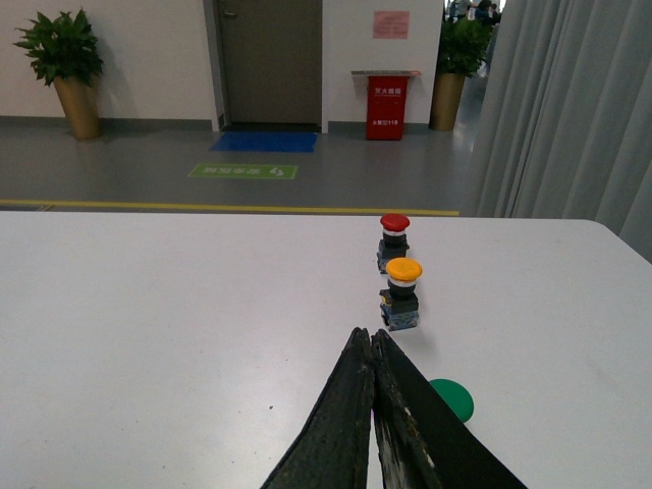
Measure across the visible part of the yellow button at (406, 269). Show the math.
Actual size ≈ 3.6 cm
Edges: (386, 269), (422, 269)
Apparent size = 422 − 386 = 36 px
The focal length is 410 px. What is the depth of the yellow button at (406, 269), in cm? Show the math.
Depth = focal length × actual size ÷ apparent size = 410 × 3.6 ÷ 36 = 41.0 cm
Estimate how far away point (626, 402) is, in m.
0.367
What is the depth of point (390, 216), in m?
0.520
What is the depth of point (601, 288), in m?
0.517
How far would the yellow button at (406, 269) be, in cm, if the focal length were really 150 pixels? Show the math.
Depth = focal length × actual size ÷ apparent size = 150 × 3.6 ÷ 36 = 15.0 cm
